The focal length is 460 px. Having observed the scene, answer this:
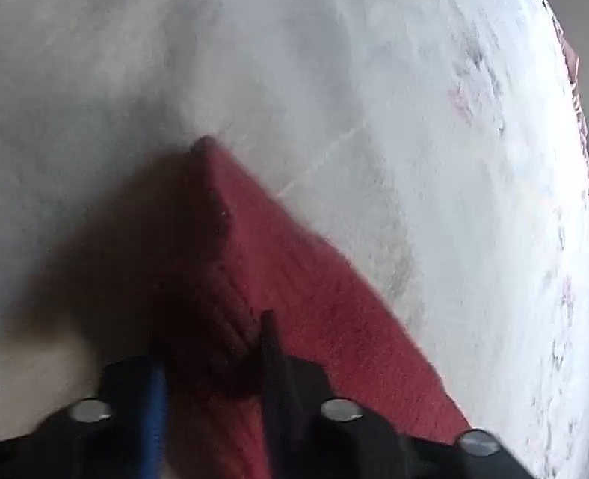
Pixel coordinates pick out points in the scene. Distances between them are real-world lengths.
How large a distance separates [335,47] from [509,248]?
323 millimetres

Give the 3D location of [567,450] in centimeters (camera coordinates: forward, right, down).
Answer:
(87.1, 67.6, 50.6)

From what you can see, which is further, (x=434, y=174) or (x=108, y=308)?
(x=434, y=174)

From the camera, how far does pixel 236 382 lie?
4.53 inches

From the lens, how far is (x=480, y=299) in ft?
1.075

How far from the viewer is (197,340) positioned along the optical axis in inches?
4.35

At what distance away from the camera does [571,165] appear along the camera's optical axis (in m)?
0.876

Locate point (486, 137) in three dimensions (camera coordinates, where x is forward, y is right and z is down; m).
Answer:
(0.393, 0.182, -0.089)

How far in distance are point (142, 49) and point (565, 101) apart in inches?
42.00

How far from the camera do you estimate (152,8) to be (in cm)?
11.7

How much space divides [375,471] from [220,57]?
123 mm

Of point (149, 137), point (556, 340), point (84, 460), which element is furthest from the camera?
point (556, 340)

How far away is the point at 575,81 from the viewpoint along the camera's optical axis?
0.995 metres

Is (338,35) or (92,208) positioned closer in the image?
(92,208)

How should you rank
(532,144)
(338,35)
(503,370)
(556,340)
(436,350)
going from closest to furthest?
(338,35) → (436,350) → (503,370) → (532,144) → (556,340)

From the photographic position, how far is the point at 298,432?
7.8 centimetres

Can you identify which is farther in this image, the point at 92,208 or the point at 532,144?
the point at 532,144

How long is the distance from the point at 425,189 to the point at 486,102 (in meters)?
0.223

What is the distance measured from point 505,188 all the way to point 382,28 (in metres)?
0.264

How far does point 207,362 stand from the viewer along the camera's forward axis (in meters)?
0.112

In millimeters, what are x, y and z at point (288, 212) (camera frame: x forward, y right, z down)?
(154, -2, -9)

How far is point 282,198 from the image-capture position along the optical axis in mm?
153

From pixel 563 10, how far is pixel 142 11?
1817 mm
